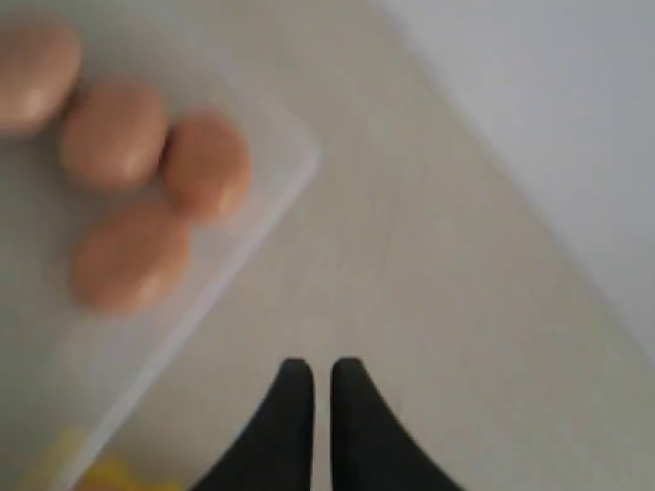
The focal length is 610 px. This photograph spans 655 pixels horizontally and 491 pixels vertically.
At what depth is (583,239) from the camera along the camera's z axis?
1.629ft

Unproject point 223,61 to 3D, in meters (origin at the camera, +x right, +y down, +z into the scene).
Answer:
(-0.055, -0.098, 0.326)

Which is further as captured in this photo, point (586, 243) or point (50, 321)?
point (586, 243)

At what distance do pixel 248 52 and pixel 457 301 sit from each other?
208 millimetres

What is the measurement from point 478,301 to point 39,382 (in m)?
0.279

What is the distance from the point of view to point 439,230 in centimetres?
40.8

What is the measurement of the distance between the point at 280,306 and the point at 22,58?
0.550ft

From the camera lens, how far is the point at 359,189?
1.215 ft

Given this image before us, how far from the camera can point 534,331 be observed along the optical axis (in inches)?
18.01

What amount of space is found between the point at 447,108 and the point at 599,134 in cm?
10.3

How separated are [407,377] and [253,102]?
0.188m

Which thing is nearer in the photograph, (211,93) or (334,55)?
(211,93)

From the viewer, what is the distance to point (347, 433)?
0.089 m

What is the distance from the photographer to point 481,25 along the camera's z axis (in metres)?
0.401

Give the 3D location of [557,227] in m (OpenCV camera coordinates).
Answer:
(0.184, -0.014, 0.490)

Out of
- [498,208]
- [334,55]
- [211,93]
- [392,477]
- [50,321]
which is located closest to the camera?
[392,477]

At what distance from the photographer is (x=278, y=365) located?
32.3 centimetres

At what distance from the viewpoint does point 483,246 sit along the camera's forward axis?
43.3cm

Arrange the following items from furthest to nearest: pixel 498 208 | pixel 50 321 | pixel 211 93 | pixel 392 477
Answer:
pixel 498 208, pixel 211 93, pixel 50 321, pixel 392 477

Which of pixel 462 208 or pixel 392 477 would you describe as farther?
pixel 462 208

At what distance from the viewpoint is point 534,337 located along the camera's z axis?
0.457 meters

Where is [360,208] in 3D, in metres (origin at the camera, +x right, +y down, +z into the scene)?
(0.020, -0.022, 0.369)

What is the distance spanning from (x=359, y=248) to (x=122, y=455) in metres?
0.169
